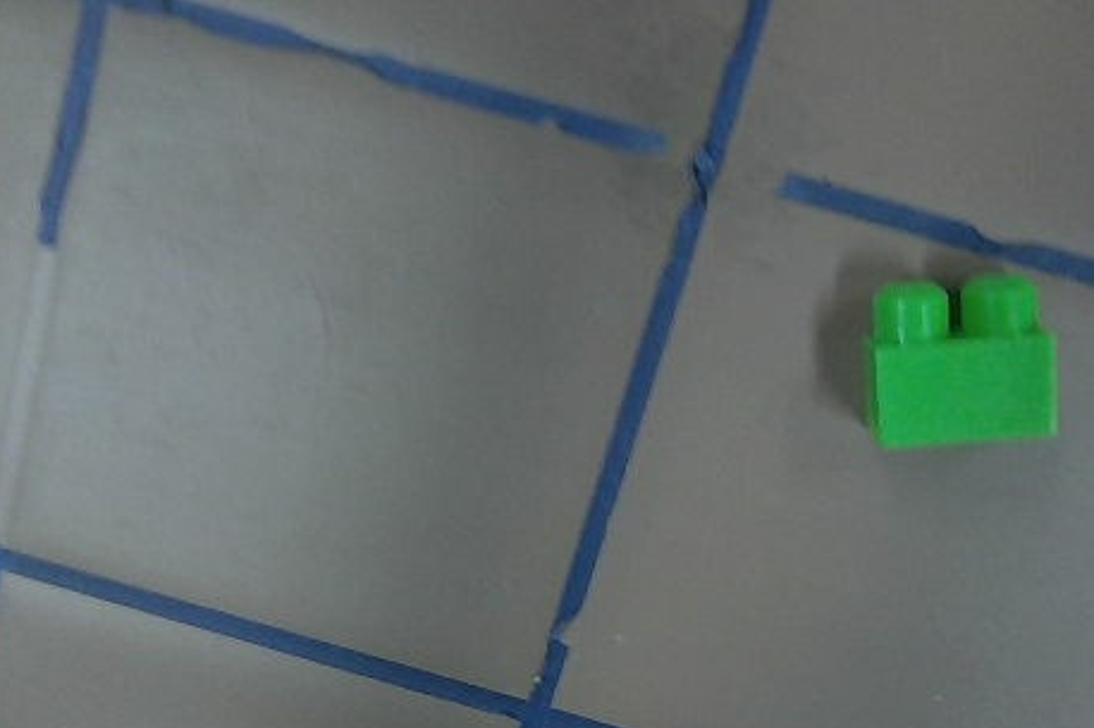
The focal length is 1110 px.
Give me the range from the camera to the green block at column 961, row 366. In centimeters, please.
Estimated at 39.6 cm.
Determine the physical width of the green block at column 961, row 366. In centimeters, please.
Something like 6.5 cm.
